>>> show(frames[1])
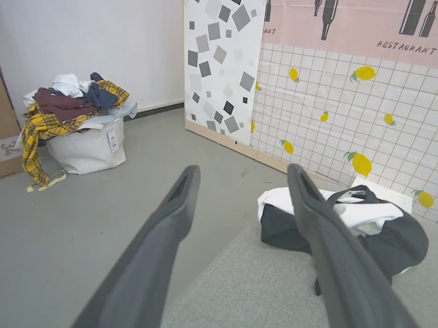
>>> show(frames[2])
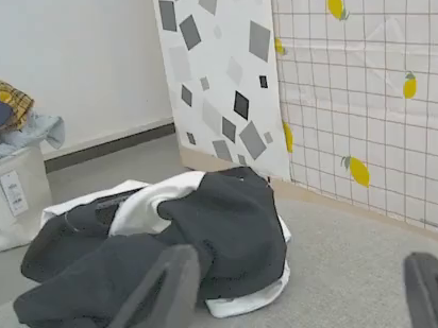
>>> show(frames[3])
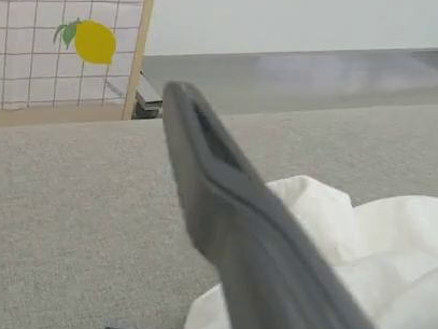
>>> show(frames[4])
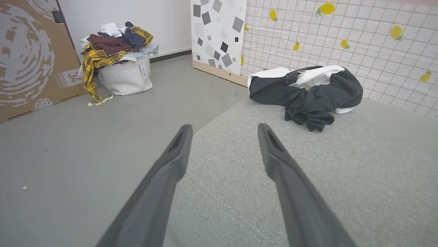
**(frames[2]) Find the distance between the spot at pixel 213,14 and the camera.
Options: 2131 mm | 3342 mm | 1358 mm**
1358 mm

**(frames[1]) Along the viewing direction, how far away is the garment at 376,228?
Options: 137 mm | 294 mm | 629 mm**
294 mm

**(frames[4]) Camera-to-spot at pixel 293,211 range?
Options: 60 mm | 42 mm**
60 mm

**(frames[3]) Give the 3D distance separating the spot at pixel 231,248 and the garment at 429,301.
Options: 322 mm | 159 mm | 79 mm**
159 mm

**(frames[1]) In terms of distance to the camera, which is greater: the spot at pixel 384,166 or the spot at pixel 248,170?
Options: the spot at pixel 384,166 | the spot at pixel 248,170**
the spot at pixel 248,170

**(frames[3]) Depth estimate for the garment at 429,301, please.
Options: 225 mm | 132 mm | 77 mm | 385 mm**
225 mm

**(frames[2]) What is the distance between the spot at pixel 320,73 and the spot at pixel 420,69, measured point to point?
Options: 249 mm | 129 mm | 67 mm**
249 mm

